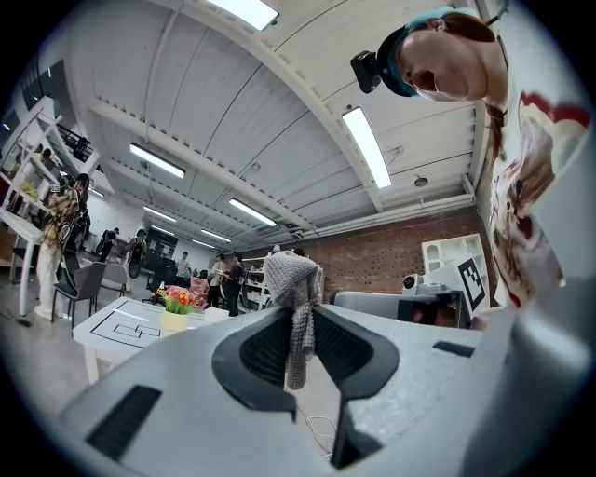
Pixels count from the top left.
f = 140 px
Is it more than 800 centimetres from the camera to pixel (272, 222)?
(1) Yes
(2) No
2
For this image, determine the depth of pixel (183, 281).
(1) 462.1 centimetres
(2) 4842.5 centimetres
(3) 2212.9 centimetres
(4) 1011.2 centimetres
1
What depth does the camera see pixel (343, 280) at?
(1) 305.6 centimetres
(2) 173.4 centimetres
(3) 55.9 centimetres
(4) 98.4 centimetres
1
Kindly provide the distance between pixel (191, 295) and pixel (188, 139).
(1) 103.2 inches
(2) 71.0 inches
1
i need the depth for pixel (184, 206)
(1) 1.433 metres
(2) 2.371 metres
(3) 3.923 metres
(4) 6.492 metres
3
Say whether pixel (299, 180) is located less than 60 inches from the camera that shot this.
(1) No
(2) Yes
1
